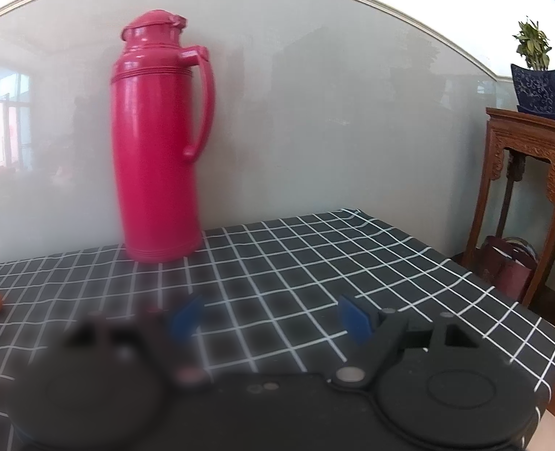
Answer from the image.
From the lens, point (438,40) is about 58.8 cm away.
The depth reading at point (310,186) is 56.7 cm.
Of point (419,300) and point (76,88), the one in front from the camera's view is point (419,300).
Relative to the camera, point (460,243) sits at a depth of 92.0 cm.
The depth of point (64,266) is 33.3 cm.
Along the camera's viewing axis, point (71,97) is 33.0 cm out.
